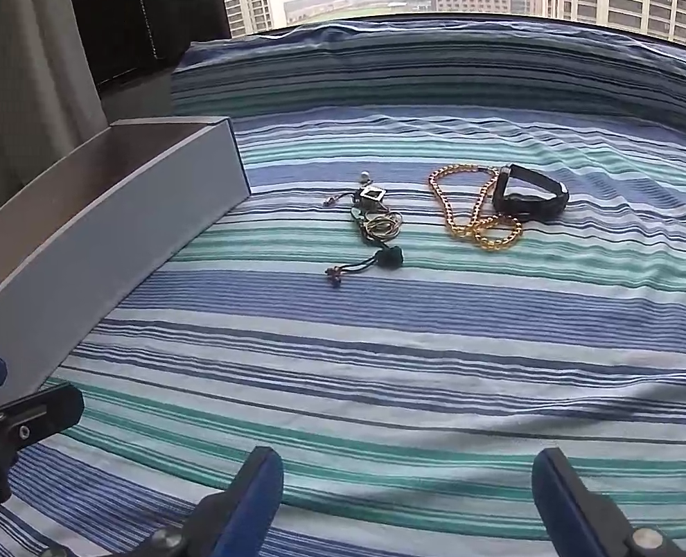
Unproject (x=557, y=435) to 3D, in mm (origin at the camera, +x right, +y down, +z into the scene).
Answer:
(121, 88, 208)

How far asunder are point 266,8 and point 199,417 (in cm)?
87.3

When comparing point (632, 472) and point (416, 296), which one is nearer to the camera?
point (632, 472)

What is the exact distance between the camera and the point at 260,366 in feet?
0.954

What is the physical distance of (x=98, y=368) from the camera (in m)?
0.322

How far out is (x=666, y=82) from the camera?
0.475 m

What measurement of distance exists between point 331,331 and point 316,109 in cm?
51.2

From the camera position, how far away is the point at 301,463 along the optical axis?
0.230 metres

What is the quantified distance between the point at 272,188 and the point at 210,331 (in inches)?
8.53

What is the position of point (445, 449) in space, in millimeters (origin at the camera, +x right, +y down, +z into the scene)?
(56, 95, 219)

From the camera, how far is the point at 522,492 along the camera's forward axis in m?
0.189

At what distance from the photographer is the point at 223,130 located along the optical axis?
1.397ft

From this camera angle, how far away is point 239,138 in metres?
0.654

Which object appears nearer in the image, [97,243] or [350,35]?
[97,243]

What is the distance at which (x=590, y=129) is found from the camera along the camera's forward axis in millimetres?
505

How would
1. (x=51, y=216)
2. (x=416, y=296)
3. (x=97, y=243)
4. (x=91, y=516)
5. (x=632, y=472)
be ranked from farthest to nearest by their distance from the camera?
(x=51, y=216) > (x=97, y=243) > (x=416, y=296) > (x=91, y=516) > (x=632, y=472)

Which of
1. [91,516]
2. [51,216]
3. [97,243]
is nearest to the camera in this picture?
[91,516]

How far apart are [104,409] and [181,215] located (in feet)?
0.692

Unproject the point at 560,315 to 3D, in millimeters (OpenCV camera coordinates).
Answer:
(155, 24, 276)

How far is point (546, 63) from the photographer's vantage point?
54.7 cm

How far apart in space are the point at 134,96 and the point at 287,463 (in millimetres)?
904

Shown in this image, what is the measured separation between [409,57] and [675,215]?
46.5 centimetres
